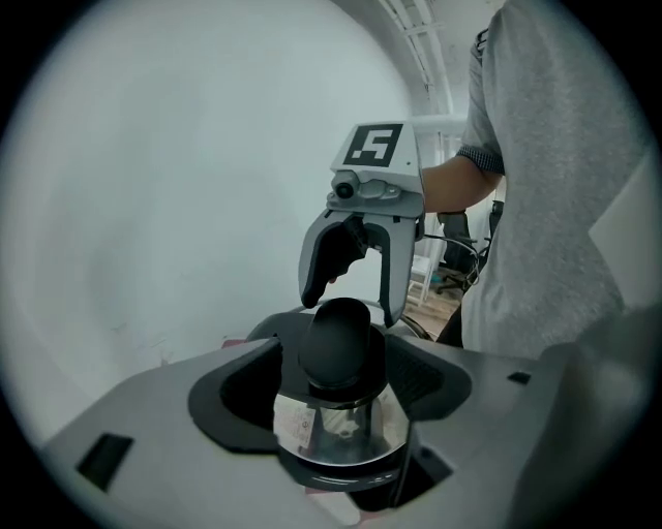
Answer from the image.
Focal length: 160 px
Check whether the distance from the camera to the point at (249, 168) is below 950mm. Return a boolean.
true
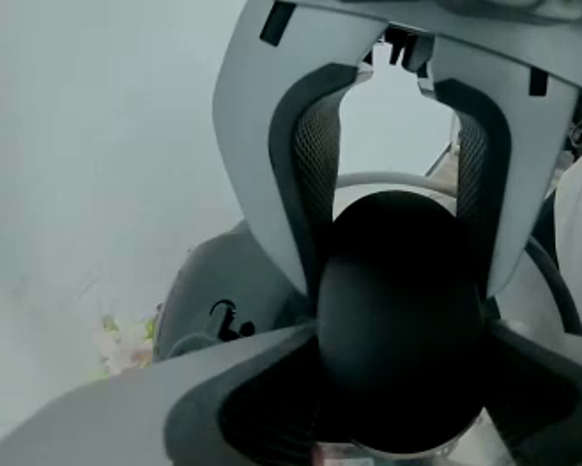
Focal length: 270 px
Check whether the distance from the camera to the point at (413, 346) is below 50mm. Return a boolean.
false
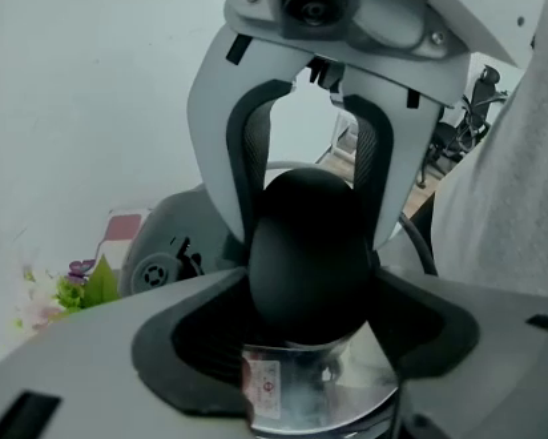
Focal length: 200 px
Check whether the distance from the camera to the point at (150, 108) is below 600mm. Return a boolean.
true
